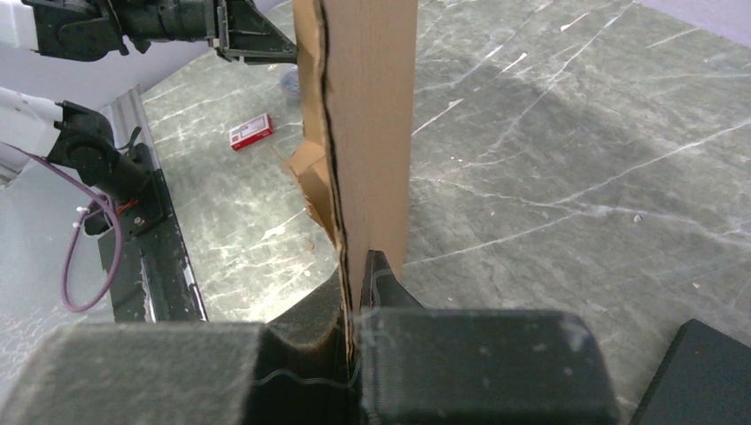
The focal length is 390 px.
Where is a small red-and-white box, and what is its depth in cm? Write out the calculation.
Position in the image: (254, 128)
Opposite edges: (230, 141), (271, 122)
Apparent size = √((271 − 230)² + (141 − 122)²) = 45 px
Physical size ≈ 7.3 cm
Depth = focal length × physical size ÷ apparent size = 390 × 7.3 ÷ 45 = 63.3 cm
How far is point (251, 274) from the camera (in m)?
0.483
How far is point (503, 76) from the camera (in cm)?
52.3
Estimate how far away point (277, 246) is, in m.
0.492
